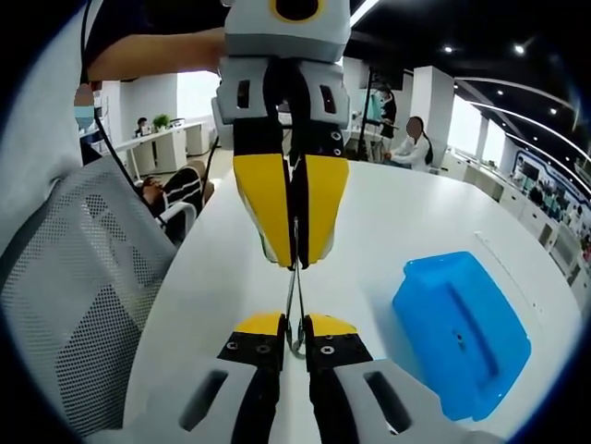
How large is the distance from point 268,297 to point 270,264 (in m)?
0.048

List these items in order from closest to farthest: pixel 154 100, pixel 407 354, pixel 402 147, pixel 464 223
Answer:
pixel 407 354 → pixel 464 223 → pixel 402 147 → pixel 154 100

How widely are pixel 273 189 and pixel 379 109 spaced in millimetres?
1989

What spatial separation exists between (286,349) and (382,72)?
2.044 metres

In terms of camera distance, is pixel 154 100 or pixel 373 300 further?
pixel 154 100

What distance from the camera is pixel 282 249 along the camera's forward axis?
0.076m

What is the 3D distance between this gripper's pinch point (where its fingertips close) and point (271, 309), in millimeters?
57

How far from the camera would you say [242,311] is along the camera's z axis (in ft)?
0.549

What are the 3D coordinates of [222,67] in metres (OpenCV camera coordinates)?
(-0.046, -0.098, 0.084)

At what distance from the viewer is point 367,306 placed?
179 mm

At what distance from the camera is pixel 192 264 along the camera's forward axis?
21.1 cm

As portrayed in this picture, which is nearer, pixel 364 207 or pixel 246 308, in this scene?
pixel 246 308

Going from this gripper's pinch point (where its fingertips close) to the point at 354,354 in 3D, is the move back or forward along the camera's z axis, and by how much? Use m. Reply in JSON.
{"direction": "back", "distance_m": 0.061}

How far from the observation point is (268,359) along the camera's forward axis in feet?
0.204

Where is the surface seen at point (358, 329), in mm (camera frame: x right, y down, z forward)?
(57, 95, 157)

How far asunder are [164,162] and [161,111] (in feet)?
6.933

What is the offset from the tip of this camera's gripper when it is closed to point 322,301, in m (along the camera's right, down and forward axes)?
(0.022, 0.013, 0.059)

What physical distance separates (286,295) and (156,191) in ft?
2.467

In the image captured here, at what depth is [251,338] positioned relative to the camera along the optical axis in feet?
0.248

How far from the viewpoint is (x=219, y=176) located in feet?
8.358

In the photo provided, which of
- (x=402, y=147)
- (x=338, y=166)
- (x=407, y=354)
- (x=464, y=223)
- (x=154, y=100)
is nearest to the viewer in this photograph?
(x=338, y=166)

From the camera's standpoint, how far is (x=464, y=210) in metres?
0.412

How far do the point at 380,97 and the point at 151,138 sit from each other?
303.1 cm

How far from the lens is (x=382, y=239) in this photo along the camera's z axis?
0.278 meters

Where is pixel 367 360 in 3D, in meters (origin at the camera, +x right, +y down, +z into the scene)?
(0.028, 0.052, 0.060)

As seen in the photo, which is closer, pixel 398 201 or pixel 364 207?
pixel 364 207

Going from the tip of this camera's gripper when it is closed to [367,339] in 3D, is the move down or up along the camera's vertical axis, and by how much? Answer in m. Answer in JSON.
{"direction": "down", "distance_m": 0.040}
